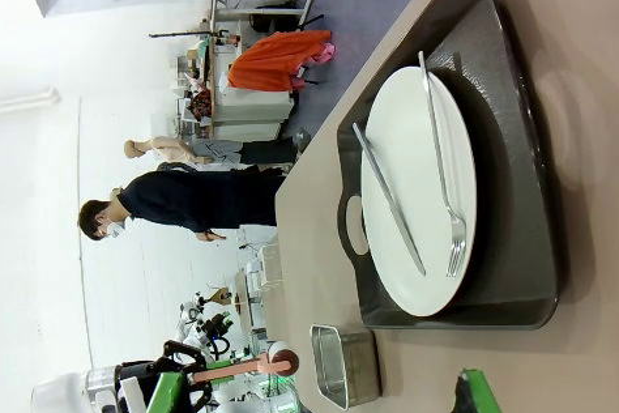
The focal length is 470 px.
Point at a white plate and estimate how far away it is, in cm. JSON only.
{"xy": [398, 131], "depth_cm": 51.1}
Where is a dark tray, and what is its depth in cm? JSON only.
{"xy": [508, 289], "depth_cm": 37.6}
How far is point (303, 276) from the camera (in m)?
1.095
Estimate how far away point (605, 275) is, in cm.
27.6
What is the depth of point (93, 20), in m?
3.348
